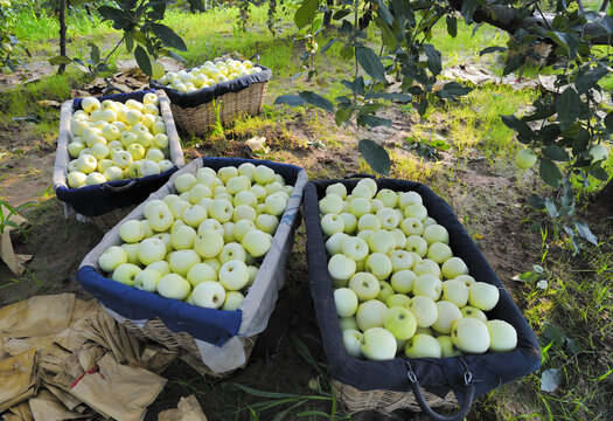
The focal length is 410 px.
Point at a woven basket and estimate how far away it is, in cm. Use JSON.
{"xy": [182, 344], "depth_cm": 109.1}
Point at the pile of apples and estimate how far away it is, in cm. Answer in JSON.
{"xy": [403, 280], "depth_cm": 109.0}
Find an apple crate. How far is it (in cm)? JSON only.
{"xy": [192, 322], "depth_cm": 93.7}
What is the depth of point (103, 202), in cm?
141.4
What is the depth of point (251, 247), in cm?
117.2
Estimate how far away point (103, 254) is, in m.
1.123
